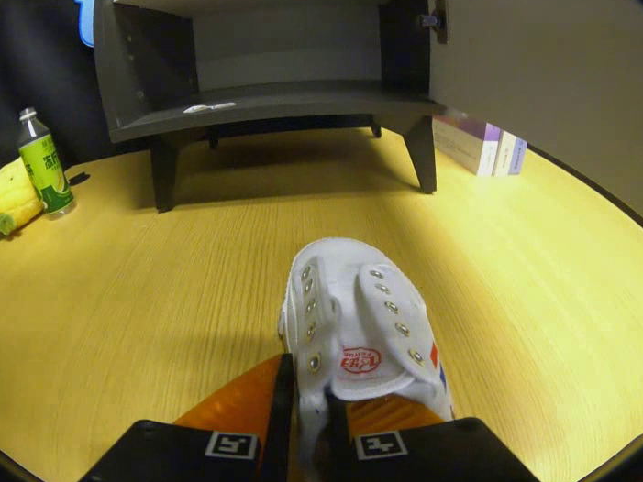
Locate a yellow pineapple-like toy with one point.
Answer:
[8,203]

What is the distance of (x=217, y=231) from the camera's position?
30.3cm

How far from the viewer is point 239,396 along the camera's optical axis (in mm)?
102

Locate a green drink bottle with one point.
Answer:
(45,162)

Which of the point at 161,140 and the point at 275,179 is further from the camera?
the point at 275,179

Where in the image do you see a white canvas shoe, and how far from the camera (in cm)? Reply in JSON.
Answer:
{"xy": [359, 322], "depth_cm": 12.8}

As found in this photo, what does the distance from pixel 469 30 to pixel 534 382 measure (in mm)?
312

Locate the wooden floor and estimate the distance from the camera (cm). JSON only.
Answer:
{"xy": [106, 303], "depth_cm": 21.6}

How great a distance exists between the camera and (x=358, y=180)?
388mm

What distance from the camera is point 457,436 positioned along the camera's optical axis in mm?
63

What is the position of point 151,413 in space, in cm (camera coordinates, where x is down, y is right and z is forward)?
(12.7, -10.7, 13.7)

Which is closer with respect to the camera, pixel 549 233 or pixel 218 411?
pixel 218 411

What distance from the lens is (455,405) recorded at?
0.141 metres

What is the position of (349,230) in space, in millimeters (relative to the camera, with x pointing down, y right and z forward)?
(-12, 28, 295)

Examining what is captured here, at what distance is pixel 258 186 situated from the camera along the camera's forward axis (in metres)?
0.385

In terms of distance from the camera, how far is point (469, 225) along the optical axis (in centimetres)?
29.1

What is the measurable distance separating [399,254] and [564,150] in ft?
0.561

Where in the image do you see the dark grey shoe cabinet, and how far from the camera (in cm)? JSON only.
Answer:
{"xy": [271, 101], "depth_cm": 28.1}

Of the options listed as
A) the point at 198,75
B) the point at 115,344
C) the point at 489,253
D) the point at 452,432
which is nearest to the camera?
the point at 452,432

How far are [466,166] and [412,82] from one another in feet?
0.549

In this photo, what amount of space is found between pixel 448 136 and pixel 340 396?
0.474 m

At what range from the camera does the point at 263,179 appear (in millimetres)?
404
